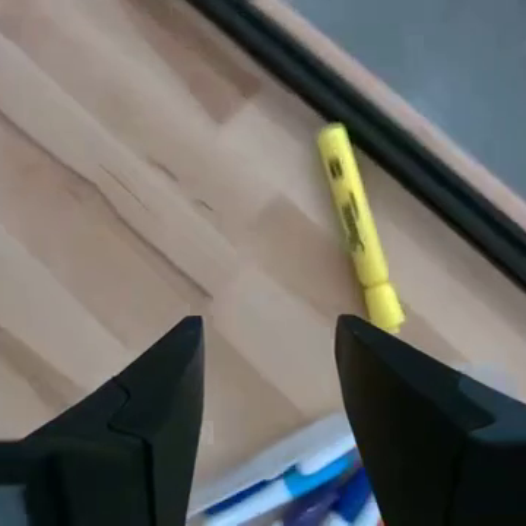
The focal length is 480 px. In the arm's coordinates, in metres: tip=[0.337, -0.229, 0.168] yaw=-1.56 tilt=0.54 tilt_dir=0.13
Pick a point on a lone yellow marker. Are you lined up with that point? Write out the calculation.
Lone yellow marker: pixel (357, 227)
Spot straight below the gripper: (272, 343)
Offset right in the picture ≈ 0.050 m
Offset up in the picture ≈ 0.065 m
Picture right, in the arm's axes = (cos(yaw), sin(yaw)) = (cos(-1.56), sin(-1.56)) = (0.011, -1.000)
Picture up, in the arm's axes = (-sin(yaw), cos(yaw)) = (1.000, 0.011)
Move = offset right × picture right + offset up × picture up = 0.050 × (0.011, -1.000) + 0.065 × (1.000, 0.011) = (0.066, -0.049) m
Goal = tip + move = (0.337, -0.229) + (0.066, -0.049) = (0.403, -0.278) m
Length of the move = √(0.066² + (-0.049)²) = 0.082 m
Lined up (within 0.02 m)? 0.082 ≥ 0.02, so no
